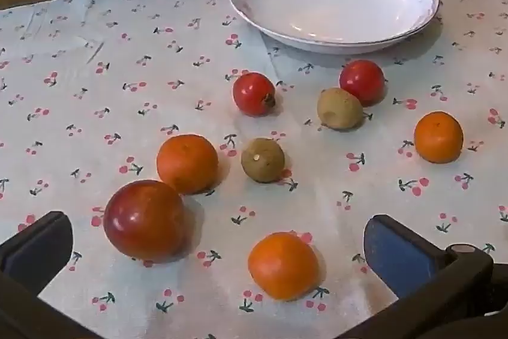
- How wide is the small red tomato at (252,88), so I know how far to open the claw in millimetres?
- 28mm
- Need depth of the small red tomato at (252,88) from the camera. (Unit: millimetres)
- 296mm
